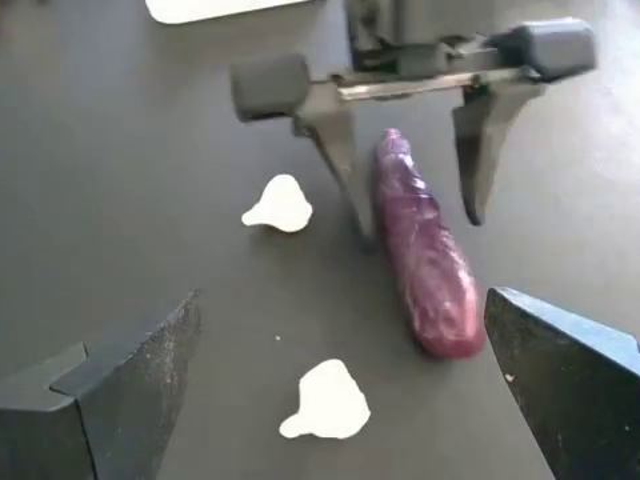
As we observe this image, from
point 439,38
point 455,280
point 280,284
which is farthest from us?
point 280,284

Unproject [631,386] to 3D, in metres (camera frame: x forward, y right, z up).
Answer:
(0.063, 0.045, -0.021)

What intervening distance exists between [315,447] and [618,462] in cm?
16.8

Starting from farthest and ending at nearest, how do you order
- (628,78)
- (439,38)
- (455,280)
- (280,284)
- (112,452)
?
1. (628,78)
2. (280,284)
3. (455,280)
4. (439,38)
5. (112,452)

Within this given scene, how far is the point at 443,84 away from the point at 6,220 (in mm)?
282

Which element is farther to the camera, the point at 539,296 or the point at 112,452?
the point at 539,296

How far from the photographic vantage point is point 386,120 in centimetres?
33.4

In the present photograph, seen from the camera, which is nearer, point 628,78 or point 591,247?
point 591,247

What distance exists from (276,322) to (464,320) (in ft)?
0.331

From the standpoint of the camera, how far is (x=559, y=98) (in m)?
0.354

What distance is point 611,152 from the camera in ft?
1.058

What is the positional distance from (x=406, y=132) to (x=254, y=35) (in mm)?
173

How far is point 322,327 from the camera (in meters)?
0.245

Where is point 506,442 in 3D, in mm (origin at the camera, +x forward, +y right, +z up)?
(217, 93, -101)

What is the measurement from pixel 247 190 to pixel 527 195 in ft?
0.628

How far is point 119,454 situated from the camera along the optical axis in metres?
0.069

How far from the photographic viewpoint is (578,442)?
0.075 meters

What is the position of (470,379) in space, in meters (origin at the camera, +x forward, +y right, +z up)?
(0.232, 0.080, -0.074)

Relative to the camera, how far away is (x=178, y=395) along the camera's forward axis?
9.3 cm

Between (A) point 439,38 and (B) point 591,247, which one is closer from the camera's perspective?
(A) point 439,38

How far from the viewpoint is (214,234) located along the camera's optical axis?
10.88 inches

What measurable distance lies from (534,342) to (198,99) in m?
0.319

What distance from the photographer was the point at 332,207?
290 millimetres
